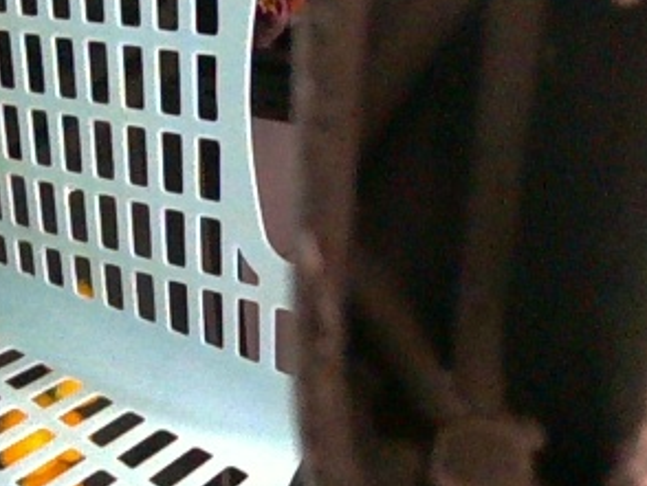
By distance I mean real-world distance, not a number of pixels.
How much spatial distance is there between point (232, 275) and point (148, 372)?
5.1 cm

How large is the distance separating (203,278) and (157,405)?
4.7 centimetres

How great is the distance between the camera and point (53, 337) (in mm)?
326

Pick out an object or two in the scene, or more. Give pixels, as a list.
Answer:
- dark blurred mass (533, 273)

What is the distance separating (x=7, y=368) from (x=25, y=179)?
0.070m

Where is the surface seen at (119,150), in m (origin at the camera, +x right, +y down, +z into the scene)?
(-0.069, -0.031, 0.297)

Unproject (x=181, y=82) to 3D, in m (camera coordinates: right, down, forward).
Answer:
(-0.045, -0.050, 0.275)

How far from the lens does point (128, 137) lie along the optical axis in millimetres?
294

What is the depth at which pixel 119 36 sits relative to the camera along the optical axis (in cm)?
28.1

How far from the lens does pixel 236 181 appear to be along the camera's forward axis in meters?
0.273

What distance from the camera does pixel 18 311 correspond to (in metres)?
0.337

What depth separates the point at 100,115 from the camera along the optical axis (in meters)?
0.296

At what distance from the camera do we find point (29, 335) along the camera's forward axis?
32.9 cm

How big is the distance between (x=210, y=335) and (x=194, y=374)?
15mm

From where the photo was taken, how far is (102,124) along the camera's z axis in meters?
0.297
